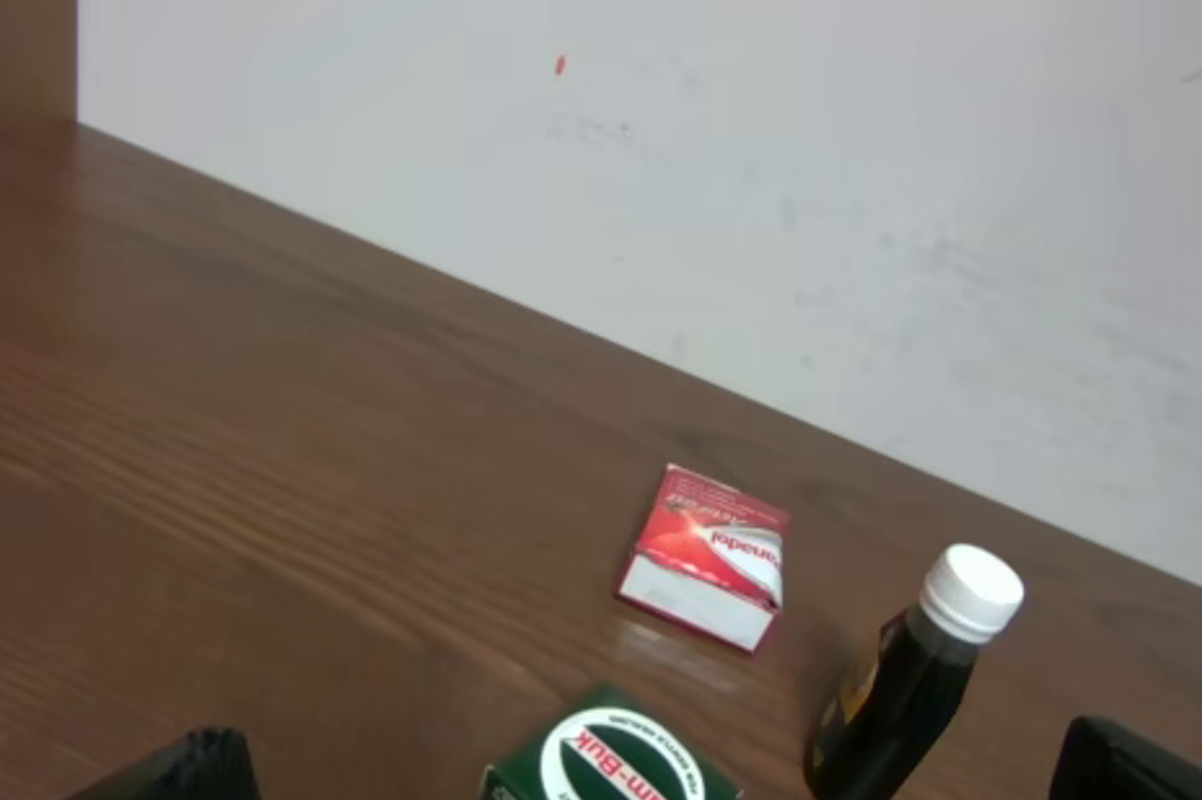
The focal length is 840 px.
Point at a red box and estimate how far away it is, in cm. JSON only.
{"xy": [708, 565], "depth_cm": 37.0}
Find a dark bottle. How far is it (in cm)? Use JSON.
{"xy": [892, 710], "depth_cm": 29.8}
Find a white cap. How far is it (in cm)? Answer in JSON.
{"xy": [972, 583], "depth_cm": 27.7}
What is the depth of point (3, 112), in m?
0.574
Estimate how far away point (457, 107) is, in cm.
55.8
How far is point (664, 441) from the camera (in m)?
0.520
